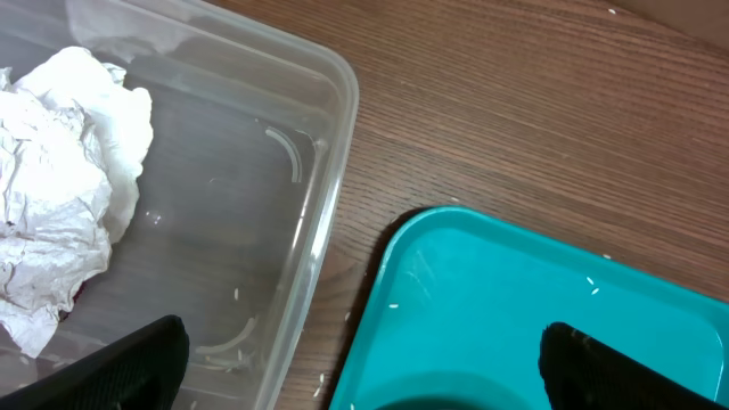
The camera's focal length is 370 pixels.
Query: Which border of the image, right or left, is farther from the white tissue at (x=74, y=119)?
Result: right
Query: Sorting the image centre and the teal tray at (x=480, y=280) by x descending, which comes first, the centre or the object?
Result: the object
